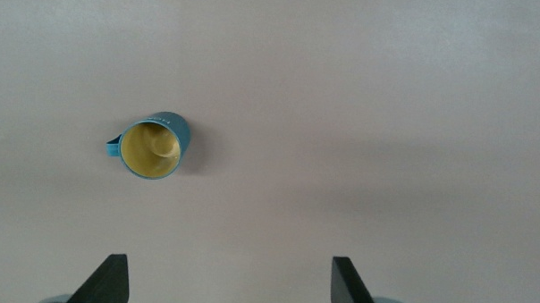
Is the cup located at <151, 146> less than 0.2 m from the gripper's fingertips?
No
